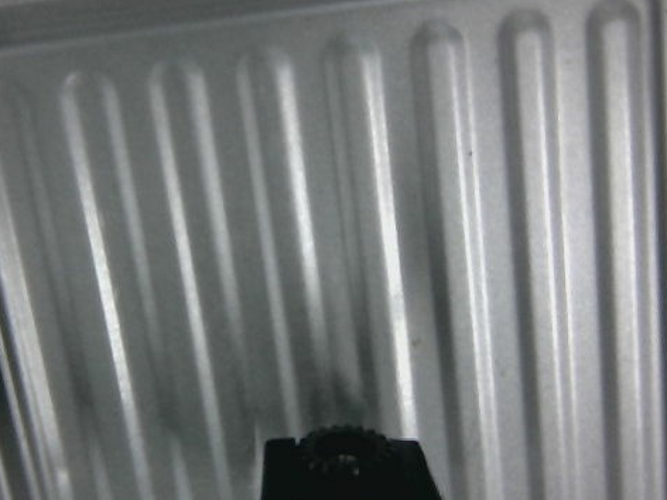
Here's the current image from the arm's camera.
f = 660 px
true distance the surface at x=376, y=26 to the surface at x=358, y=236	4.9 centimeters.
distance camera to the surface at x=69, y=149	15.0 centimeters.
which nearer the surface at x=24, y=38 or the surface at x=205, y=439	The surface at x=24, y=38.
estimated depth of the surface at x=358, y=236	16.0 centimeters.
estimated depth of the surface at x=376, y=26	15.0 centimeters.
